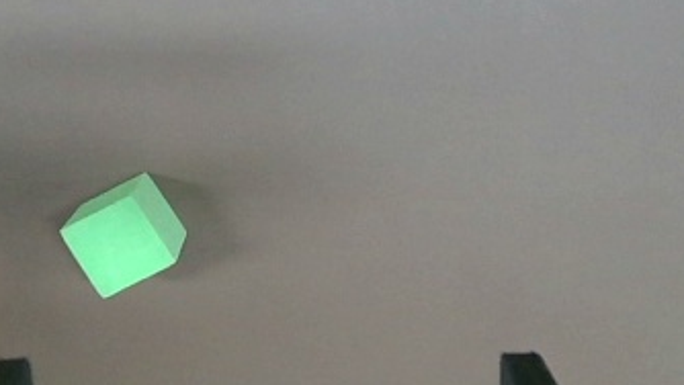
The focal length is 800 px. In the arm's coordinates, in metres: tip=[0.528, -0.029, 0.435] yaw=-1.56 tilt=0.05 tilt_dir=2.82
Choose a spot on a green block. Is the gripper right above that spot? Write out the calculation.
Green block: at (123, 236)
Where the gripper would land: (311, 63)
Gap right in the image ≈ -0.132 m
Gap up in the image ≈ -0.112 m
Image right, in the arm's axes = (cos(yaw), sin(yaw)) = (cos(-1.56), sin(-1.56)) = (0.011, -1.000)
Image up, in the arm's axes = (-sin(yaw), cos(yaw)) = (1.000, 0.011)
Move = gap right × image right + gap up × image up = -0.132 × (0.011, -1.000) + (-0.112) × (1.000, 0.011) = (-0.113, 0.131) m
Target = tip + move = (0.528, -0.029) + (-0.113, 0.131) = (0.415, 0.102) m
Distance to move = √((-0.113)² + 0.131²) = 0.173 m
Lined up (within 0.02 m)? 0.173 ≥ 0.02, so no
